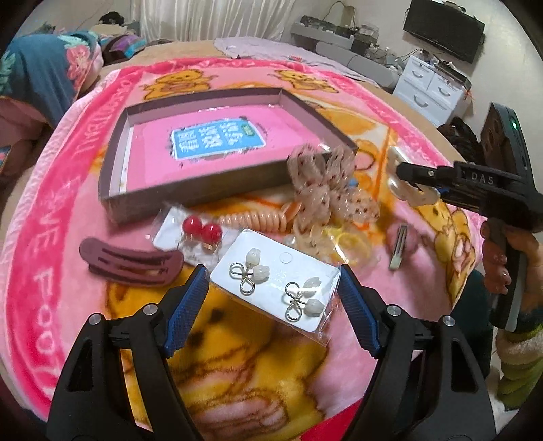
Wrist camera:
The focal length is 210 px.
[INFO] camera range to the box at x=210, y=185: 18.6cm.
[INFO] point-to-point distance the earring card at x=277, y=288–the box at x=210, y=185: 12.3cm.
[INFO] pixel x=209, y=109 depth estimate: 32.9cm.
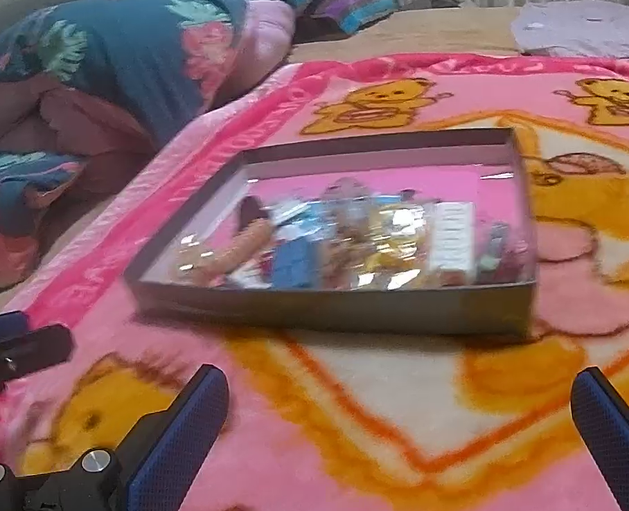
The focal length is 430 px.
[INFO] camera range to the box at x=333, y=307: 24.8cm.
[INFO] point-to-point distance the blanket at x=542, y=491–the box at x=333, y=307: 15.3cm.
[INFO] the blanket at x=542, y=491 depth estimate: 14.5cm.
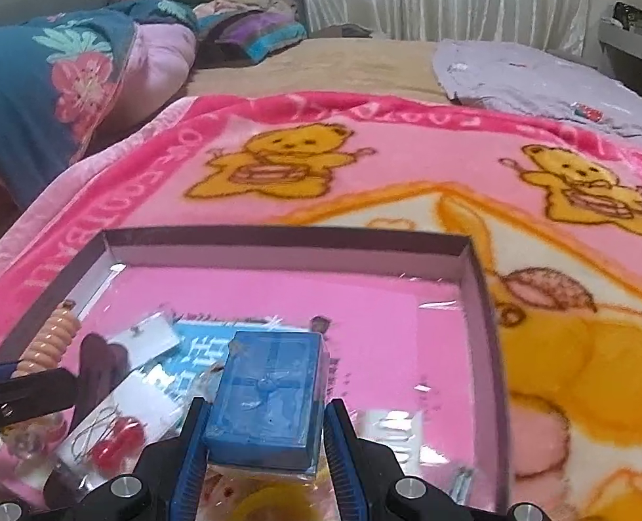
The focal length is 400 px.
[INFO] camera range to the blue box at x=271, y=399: 10.3cm.
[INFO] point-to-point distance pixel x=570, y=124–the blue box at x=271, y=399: 70.8cm.
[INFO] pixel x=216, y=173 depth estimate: 45.9cm.
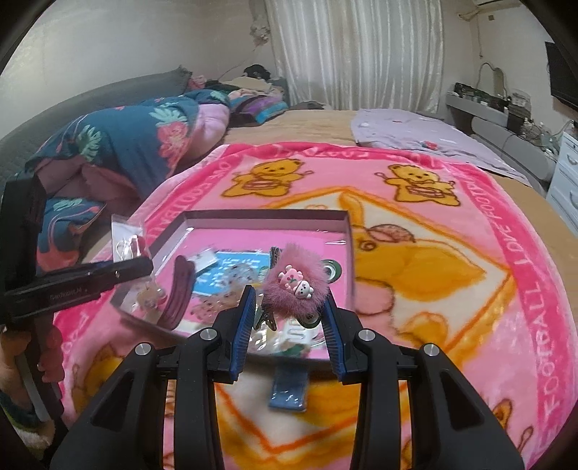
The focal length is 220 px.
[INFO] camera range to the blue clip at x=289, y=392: 15.3cm.
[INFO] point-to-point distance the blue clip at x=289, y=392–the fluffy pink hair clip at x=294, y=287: 11.8cm.
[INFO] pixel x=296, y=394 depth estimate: 15.1cm.
